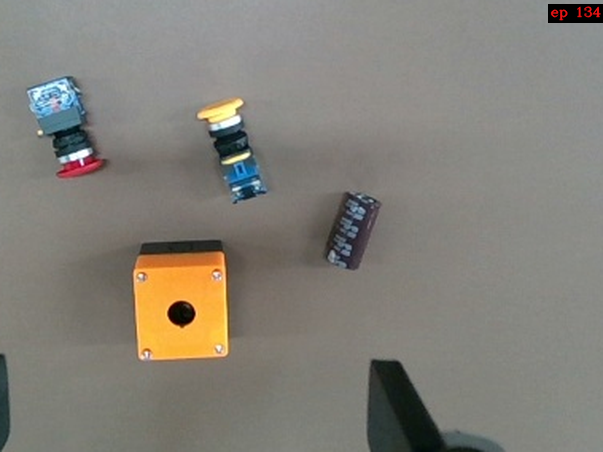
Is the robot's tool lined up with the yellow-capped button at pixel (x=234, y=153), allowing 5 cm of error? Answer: yes
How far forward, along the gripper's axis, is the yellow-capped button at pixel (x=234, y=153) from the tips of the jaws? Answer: 33.8 cm
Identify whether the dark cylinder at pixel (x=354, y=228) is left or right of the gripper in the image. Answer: right
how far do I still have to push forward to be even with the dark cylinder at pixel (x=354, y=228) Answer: 35.2 cm
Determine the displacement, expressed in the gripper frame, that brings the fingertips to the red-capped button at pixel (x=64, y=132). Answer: left by 12.2 cm, up by 3.5 cm, forward by 33.7 cm
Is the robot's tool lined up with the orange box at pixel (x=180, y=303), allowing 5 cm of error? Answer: no
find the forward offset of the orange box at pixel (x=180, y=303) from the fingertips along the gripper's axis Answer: 33.2 cm
